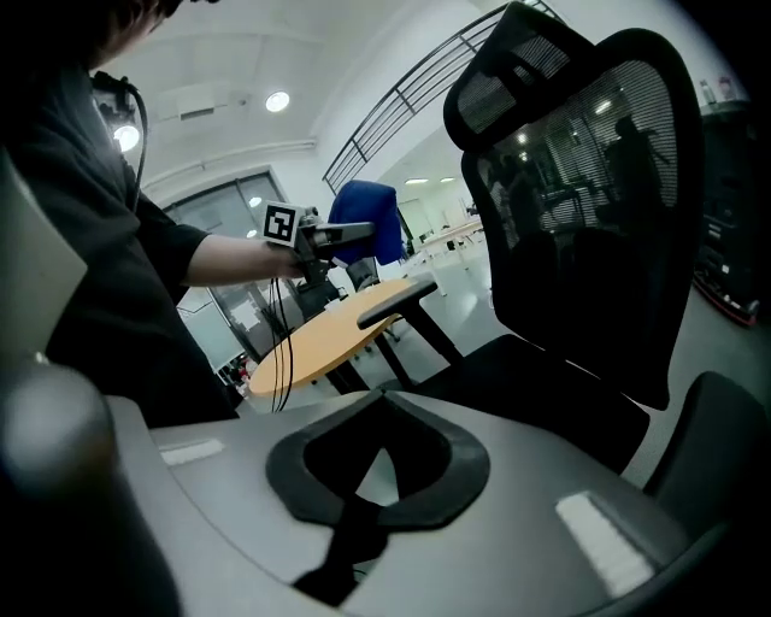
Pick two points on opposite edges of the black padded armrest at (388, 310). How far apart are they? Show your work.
Physical size ≈ 22.7 cm
Endpoints: (359, 327), (435, 283)
Size in pixels = √((435 − 359)² + (327 − 283)²) = 88 px
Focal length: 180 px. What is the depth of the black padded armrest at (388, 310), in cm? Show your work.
Depth = focal length × physical size / size in pixels = 180 × 22.7 / 88 = 46.4 cm
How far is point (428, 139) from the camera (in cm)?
251.1
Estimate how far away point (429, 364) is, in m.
1.336
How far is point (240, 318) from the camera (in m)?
3.147
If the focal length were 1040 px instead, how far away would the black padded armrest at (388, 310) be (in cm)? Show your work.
Depth = focal length × physical size / size in pixels = 1040 × 22.7 / 88 = 268.3 cm
